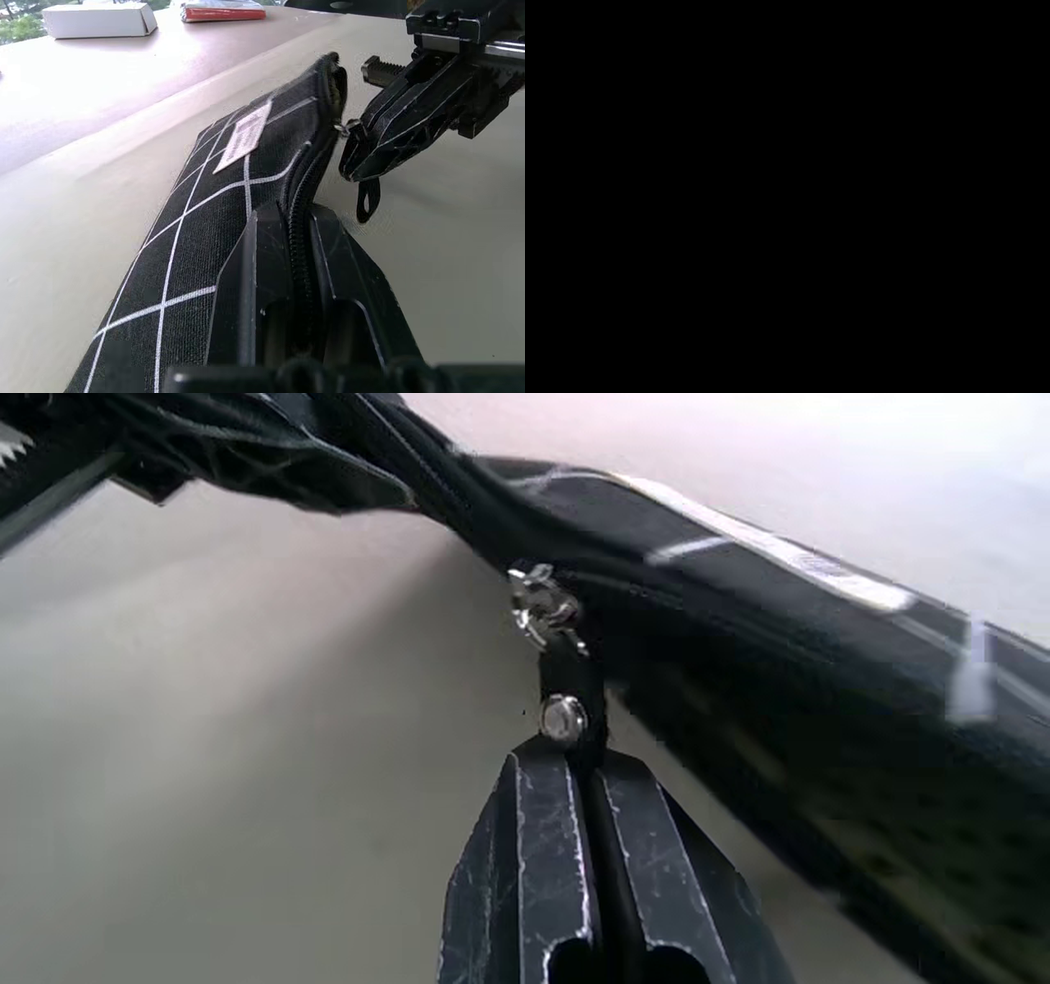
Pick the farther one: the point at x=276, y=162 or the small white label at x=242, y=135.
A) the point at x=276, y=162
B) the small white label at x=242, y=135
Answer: B)
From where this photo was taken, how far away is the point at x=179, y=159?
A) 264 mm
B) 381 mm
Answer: A)
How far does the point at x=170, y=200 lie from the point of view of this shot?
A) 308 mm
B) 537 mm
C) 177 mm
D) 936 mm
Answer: C)
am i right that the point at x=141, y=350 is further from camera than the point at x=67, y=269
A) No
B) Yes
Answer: A)
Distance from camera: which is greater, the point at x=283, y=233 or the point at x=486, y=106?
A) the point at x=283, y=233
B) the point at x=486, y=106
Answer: B)
